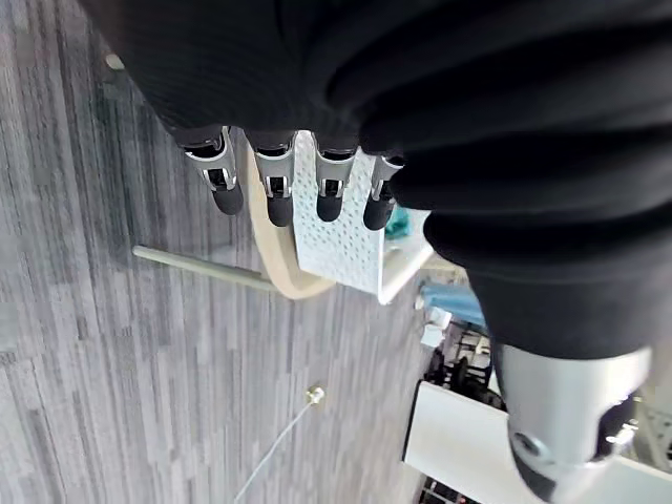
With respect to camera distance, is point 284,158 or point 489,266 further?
point 284,158

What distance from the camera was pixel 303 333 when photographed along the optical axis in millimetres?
1183

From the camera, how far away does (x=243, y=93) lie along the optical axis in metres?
0.075

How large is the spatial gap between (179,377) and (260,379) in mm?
294

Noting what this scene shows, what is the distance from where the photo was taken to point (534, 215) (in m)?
0.063

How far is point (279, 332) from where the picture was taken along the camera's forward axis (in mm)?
1068

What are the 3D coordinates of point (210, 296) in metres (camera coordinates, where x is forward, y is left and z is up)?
(0.829, 0.352, -0.087)

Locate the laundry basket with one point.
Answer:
[353, 230]

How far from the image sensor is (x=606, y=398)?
8.1 cm

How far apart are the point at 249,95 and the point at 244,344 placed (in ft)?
3.170

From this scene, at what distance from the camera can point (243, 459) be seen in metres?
1.067

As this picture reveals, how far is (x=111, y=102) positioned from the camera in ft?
1.829

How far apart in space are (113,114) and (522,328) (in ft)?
2.377

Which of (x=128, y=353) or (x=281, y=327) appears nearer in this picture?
(x=128, y=353)

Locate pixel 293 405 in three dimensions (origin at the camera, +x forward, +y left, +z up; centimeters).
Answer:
(124.9, 20.4, -55.9)

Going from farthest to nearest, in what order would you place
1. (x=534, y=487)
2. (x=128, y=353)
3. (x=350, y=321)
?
(x=350, y=321) → (x=128, y=353) → (x=534, y=487)

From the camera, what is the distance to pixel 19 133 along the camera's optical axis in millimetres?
469

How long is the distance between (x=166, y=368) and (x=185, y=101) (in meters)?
0.854
